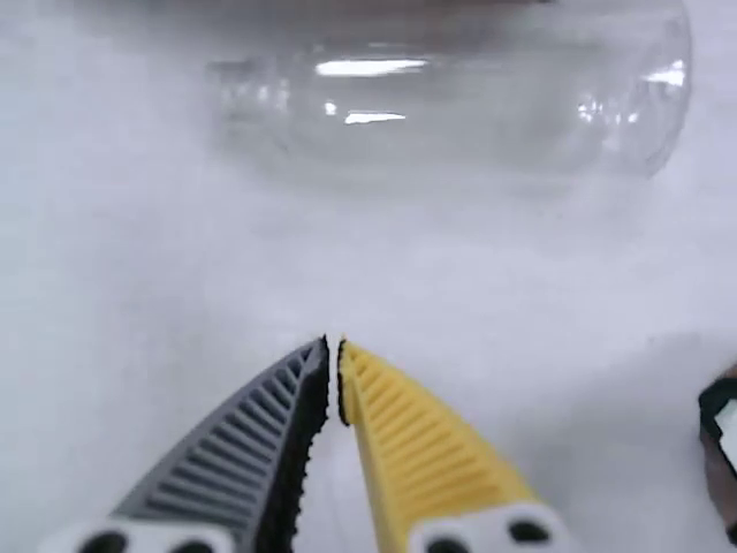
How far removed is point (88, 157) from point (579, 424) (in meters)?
0.238

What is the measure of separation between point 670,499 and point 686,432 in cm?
3.4

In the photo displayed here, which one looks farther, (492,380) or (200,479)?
(492,380)

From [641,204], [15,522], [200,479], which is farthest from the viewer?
[15,522]

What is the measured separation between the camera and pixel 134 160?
0.220m

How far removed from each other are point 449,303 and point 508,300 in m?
0.024

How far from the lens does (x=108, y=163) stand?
0.727 feet

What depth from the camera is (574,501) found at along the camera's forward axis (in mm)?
230

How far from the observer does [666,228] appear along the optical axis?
203 millimetres

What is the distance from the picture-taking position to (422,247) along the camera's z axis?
8.47 inches

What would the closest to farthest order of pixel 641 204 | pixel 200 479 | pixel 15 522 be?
pixel 200 479 < pixel 641 204 < pixel 15 522

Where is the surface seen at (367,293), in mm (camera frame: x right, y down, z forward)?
(1, 6, 222)

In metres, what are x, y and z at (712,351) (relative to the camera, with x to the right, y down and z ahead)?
(0.138, 0.029, 0.207)

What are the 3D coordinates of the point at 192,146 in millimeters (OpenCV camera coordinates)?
(-72, -55, 216)

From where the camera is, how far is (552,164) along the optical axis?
0.673 ft

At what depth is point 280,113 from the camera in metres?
0.209

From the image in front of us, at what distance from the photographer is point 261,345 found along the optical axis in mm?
232

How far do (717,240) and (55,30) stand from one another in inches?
10.79

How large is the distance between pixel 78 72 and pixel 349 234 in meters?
0.129

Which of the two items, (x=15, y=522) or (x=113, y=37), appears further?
(x=15, y=522)

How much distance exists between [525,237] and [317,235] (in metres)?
0.086

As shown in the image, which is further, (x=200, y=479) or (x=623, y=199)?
(x=623, y=199)

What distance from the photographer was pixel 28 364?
0.810 feet
